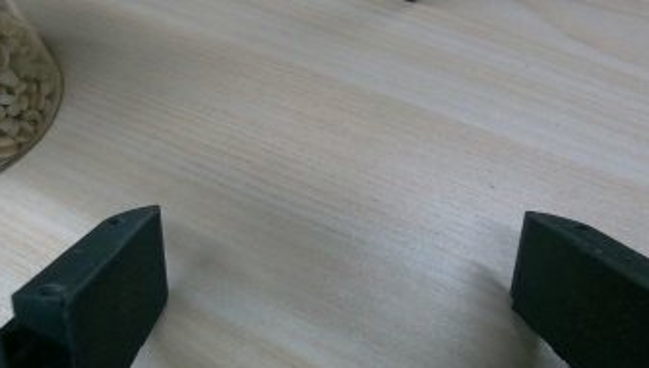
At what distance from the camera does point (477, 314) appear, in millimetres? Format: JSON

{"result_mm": 99}

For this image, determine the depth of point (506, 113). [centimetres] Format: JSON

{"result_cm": 13.2}

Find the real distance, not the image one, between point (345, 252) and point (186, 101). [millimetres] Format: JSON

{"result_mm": 68}

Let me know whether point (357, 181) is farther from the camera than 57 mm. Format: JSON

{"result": true}

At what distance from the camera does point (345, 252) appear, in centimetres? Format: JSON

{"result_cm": 10.5}

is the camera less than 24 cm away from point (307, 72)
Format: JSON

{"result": true}

